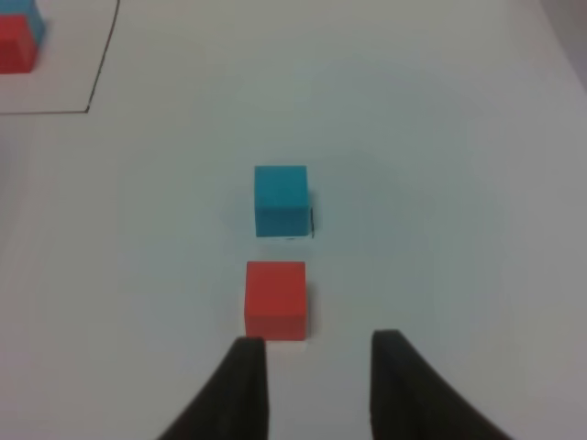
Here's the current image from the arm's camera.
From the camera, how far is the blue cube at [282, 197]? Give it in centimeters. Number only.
41.6

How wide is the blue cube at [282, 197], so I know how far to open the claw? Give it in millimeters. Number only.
40

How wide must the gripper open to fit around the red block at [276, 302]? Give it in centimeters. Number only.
4.0

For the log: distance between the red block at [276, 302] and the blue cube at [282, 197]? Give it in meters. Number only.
0.089

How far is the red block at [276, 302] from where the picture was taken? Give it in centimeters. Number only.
36.2

